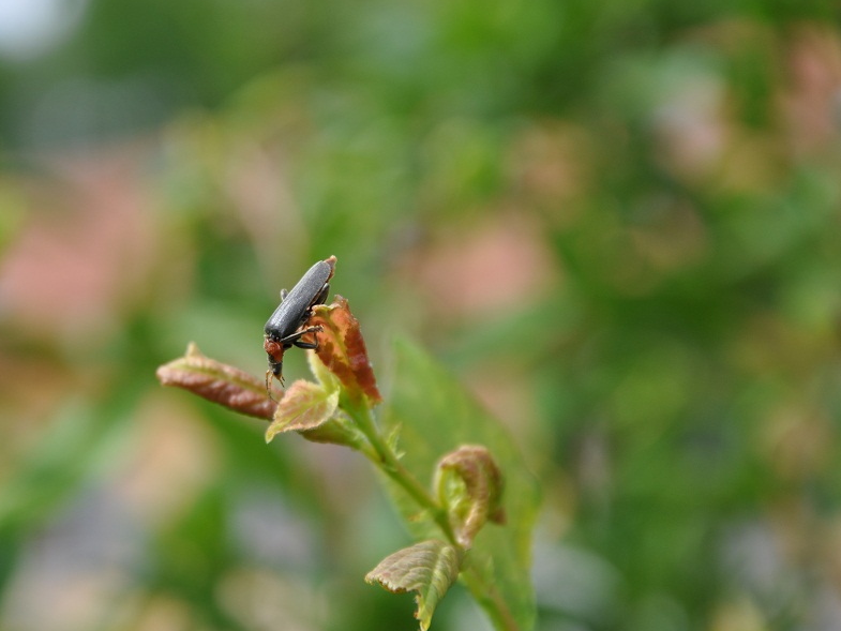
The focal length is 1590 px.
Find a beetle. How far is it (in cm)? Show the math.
Position in the image: (296, 317)
Opposite edges: (266, 392), (329, 256)
Size in pixels = sqrt((329 - 266)^2 + (392 - 256)^2) = 150 px
True size ≈ 1.5 cm
Depth = focal length * true size / size in pixels = 1590 * 1.5 / 150 = 15.9 cm
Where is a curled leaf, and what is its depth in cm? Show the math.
Position in the image: (218, 384)
Opposite edges: (164, 363), (275, 406)
Size in pixels = sqrt((275 - 164)^2 + (406 - 363)^2) = 119 px
True size ≈ 1.1 cm
Depth = focal length * true size / size in pixels = 1590 * 1.1 / 119 = 14.7 cm
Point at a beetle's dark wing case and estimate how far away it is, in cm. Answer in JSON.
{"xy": [298, 300], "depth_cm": 15.9}
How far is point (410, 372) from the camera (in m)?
0.169
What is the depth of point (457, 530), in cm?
15.2
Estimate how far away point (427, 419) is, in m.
0.168
